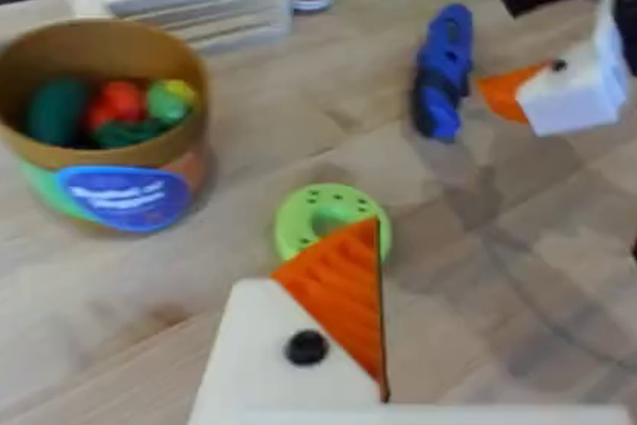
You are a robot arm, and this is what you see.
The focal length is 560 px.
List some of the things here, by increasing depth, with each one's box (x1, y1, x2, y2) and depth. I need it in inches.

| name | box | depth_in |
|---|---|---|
| green toy vegetable | [146, 82, 191, 126] | 13.7 |
| green toy vegetable | [25, 77, 89, 146] | 14.6 |
| green toy vegetable | [92, 119, 168, 149] | 14.9 |
| red toy vegetable | [85, 80, 146, 134] | 15.7 |
| green ring | [274, 183, 392, 260] | 16.9 |
| blue toy | [411, 3, 472, 139] | 22.0 |

